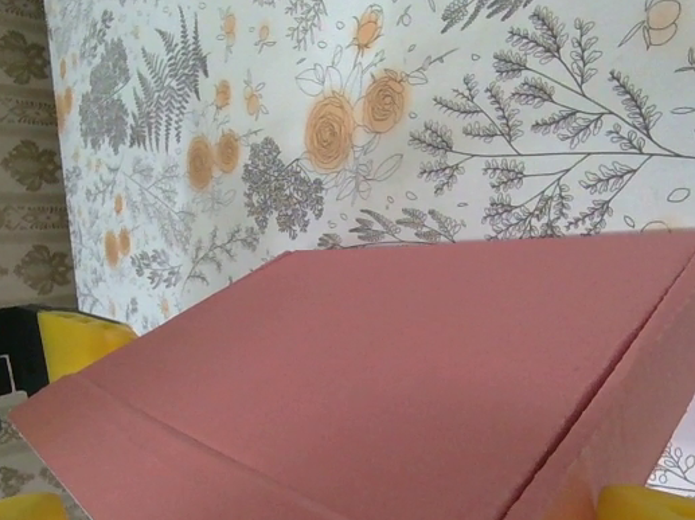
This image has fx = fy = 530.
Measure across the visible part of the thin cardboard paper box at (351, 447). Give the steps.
Actual size ≈ 15.6 cm
Edge pixels: (48, 464), (673, 430)
Apparent size = sqrt((673 - 48)^2 + (464 - 430)^2) = 626 px
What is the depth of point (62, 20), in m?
0.60
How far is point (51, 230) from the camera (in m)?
0.72
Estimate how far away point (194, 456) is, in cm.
11.9
